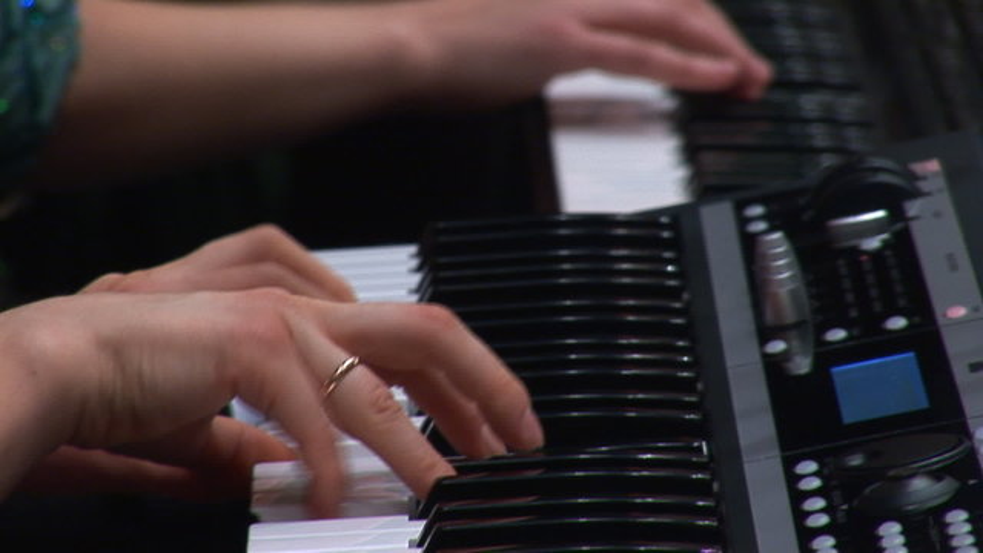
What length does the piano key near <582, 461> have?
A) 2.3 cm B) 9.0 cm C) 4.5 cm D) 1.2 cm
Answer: B) 9.0 cm
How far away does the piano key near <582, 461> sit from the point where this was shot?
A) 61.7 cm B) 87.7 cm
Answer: B) 87.7 cm
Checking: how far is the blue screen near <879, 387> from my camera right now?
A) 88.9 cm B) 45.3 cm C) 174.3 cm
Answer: A) 88.9 cm
